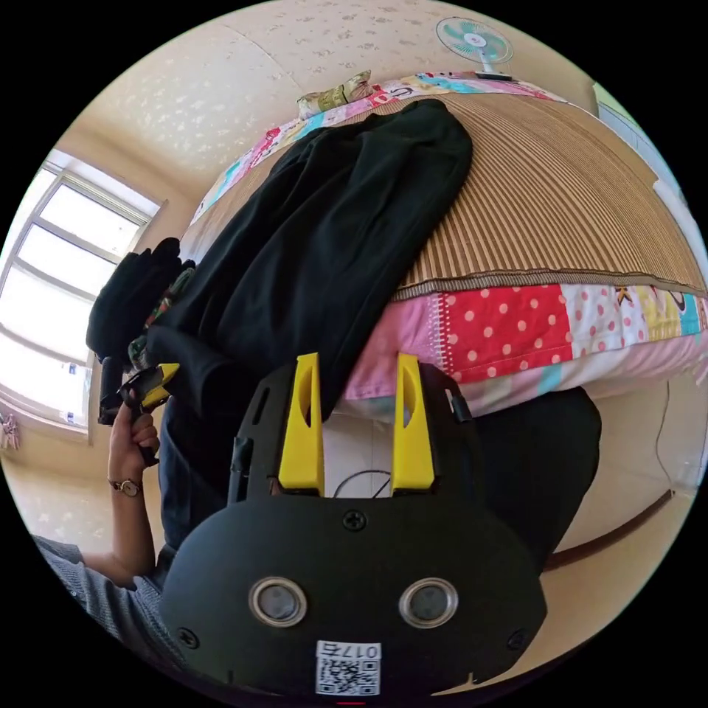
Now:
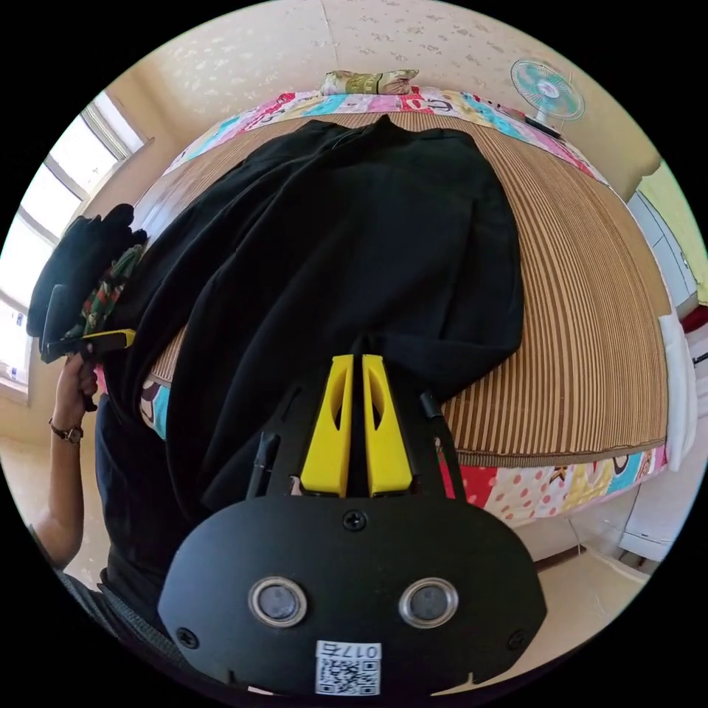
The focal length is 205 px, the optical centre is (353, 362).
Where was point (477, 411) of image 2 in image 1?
[513, 245]
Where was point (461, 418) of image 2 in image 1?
[502, 251]
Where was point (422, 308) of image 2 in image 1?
[436, 197]
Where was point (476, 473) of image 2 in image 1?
[542, 293]
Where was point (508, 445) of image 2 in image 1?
[556, 265]
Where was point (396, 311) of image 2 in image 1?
[417, 202]
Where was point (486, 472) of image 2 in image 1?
[551, 291]
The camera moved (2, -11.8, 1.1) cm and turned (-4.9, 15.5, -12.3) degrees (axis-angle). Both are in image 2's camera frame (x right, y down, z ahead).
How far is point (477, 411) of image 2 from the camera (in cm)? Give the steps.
Same point in image 1: (513, 245)
Lens distortion: too large to triangulate
Depth ~ 13.7 cm
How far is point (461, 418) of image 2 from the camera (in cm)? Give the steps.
Same point in image 1: (502, 251)
Lens distortion: too large to triangulate
Depth ~ 13.6 cm
